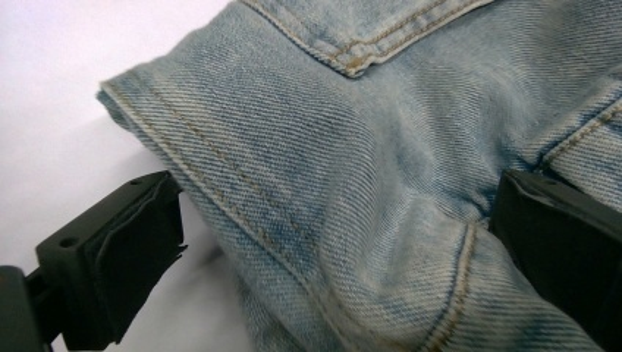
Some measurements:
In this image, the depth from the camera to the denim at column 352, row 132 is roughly 7 cm.
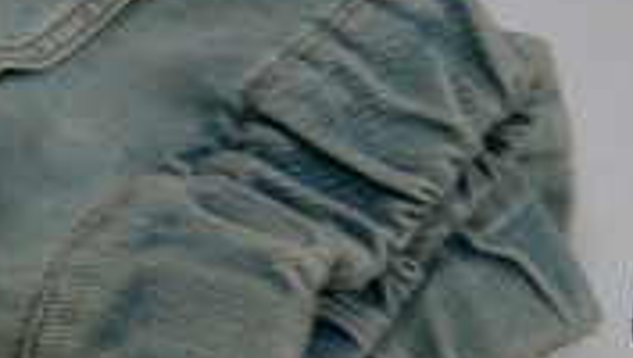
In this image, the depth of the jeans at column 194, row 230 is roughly 13 cm.
